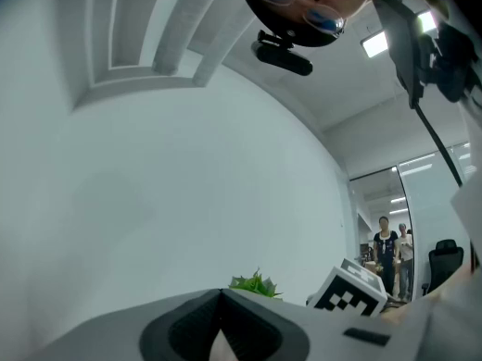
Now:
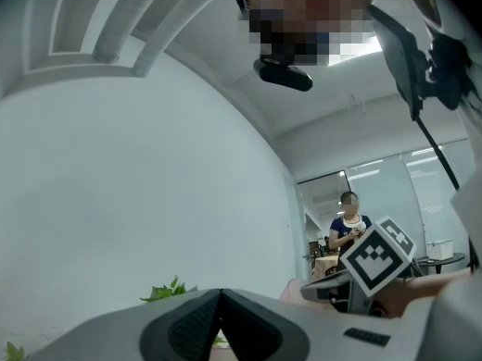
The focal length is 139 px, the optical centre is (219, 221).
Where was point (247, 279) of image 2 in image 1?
[304, 275]
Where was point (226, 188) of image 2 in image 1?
[287, 188]
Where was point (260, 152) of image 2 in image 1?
[312, 150]
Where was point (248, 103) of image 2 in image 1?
[293, 99]
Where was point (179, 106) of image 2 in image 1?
[240, 113]
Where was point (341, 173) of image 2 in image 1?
[393, 169]
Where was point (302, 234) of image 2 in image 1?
[354, 235]
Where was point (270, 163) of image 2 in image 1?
[322, 160]
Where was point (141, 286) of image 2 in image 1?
[223, 273]
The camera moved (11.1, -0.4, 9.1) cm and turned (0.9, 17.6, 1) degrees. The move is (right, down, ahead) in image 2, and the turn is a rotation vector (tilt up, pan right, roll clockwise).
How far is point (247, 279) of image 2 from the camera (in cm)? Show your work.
In image 1: (304, 275)
Lens distortion: too large to triangulate
Estimated depth ~ 78.9 cm
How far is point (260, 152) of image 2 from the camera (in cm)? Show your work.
In image 1: (312, 150)
Lens distortion: too large to triangulate
Estimated depth ~ 139.8 cm
